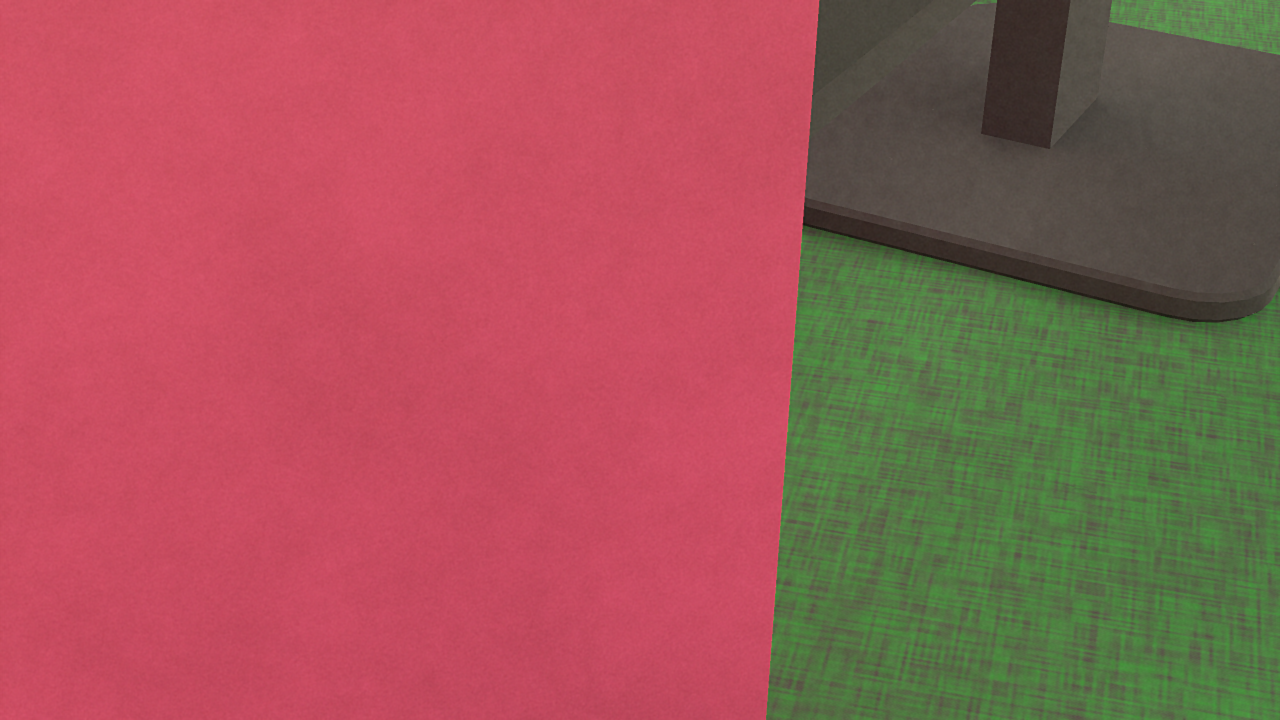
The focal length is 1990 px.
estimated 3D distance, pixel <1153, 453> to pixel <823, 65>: 16 centimetres.
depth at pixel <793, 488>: 51 centimetres.
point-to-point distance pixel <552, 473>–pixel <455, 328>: 3 centimetres.
